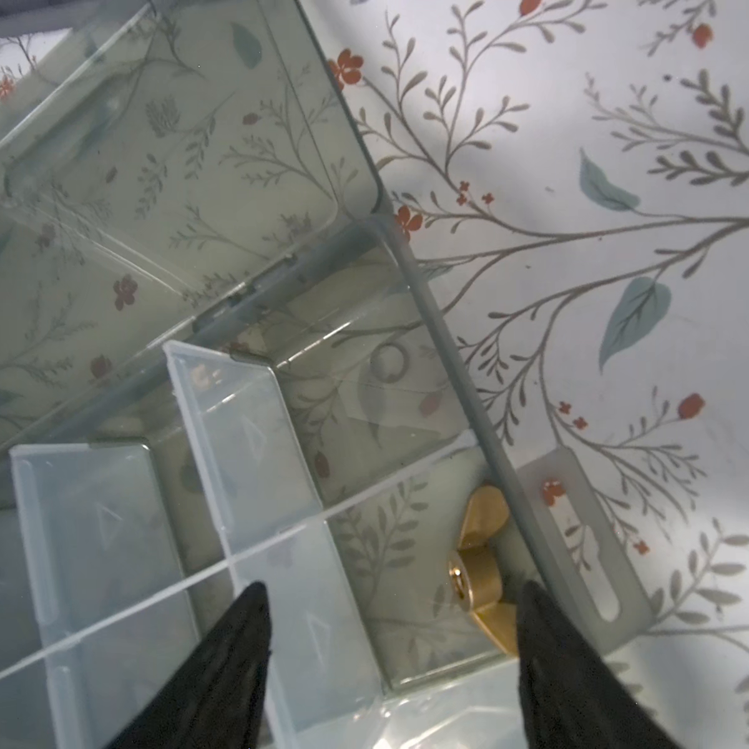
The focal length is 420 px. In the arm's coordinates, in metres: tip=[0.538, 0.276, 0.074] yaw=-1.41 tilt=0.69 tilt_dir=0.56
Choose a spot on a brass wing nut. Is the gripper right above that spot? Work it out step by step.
Brass wing nut: at (475, 570)
Spot straight below the gripper: (448, 550)
Offset right in the image ~ 0.012 m
Offset up in the image ~ -0.002 m
Image right, in the arm's axes = (cos(yaw), sin(yaw)) = (cos(-1.41), sin(-1.41)) = (0.160, -0.987)
Image up, in the arm's axes = (-sin(yaw), cos(yaw)) = (0.987, 0.160)
Move = offset right * image right + offset up * image up = 0.012 * (0.160, -0.987) + (-0.002) * (0.987, 0.160) = (0.000, -0.012) m
Goal = tip + move = (0.538, 0.276) + (0.000, -0.012) = (0.538, 0.264) m
Distance to move = sqrt(0.000**2 + (-0.012)**2) = 0.012 m
Lined up (within 0.02 m)? 0.012 < 0.02, so yes
